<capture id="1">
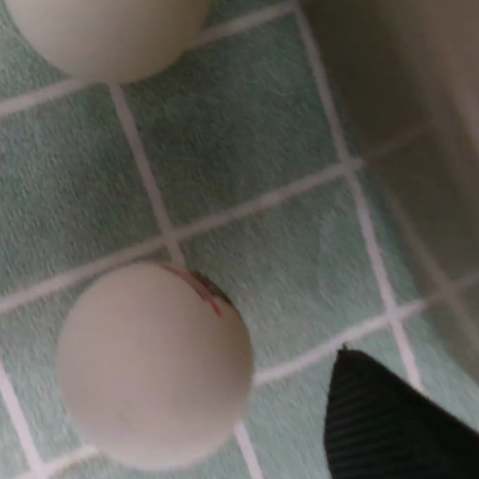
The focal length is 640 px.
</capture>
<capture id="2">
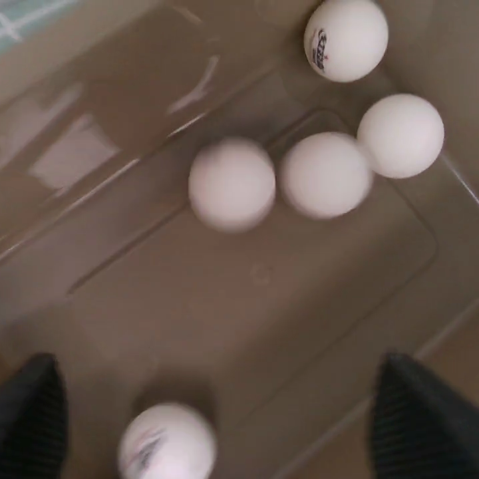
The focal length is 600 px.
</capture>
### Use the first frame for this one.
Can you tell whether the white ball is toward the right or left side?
left

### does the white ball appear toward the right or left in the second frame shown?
right

